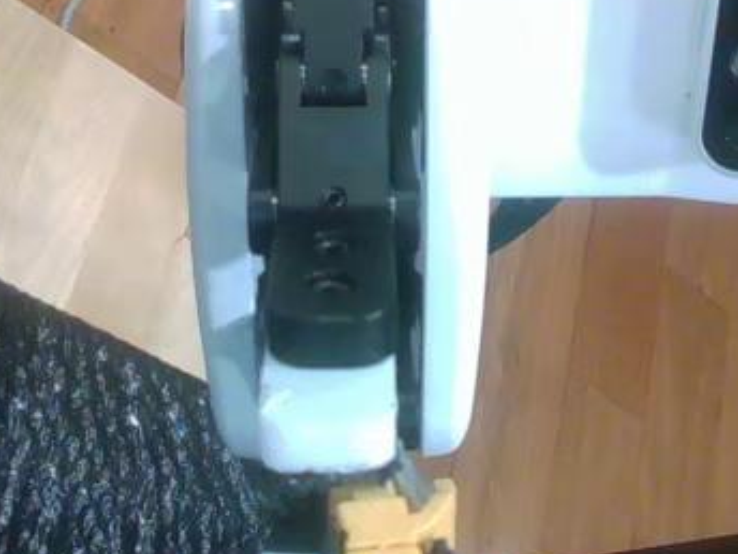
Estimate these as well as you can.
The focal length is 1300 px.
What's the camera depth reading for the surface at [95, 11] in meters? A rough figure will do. 1.6 m
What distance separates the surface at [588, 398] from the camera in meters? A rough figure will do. 1.9 m
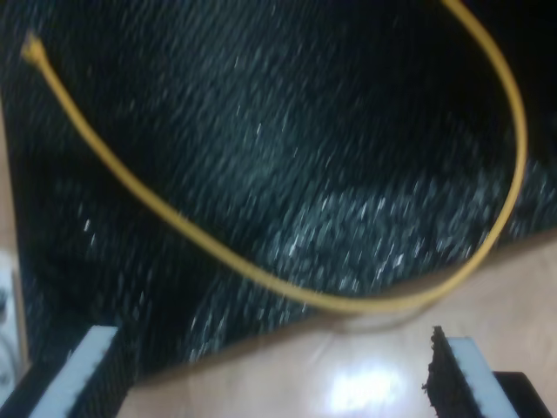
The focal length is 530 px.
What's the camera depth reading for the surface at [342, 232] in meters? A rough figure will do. 0.4 m
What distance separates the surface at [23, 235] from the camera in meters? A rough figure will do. 0.4 m
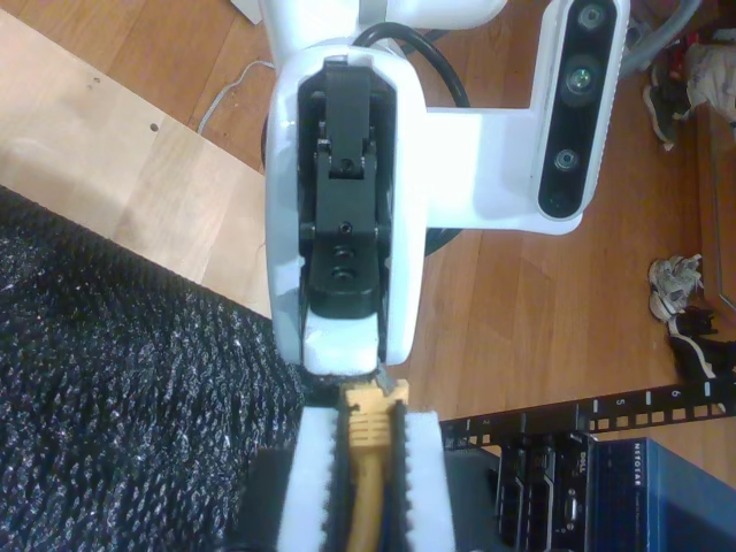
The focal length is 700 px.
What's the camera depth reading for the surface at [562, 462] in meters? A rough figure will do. 0.5 m
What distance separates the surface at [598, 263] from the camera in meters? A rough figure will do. 2.5 m
